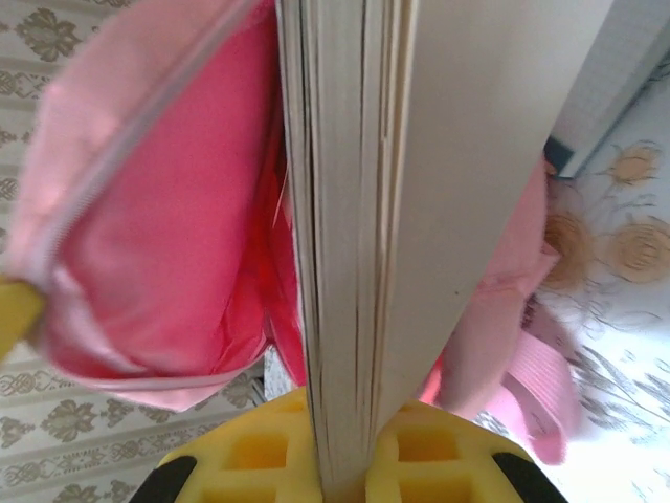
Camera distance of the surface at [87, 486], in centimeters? 64.3 cm
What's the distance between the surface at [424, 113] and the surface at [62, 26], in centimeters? 70.1 cm
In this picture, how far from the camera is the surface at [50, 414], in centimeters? 60.6 cm
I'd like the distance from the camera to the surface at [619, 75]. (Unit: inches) 7.2 in
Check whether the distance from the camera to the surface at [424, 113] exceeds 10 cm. No
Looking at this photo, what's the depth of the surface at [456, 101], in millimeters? 64 mm
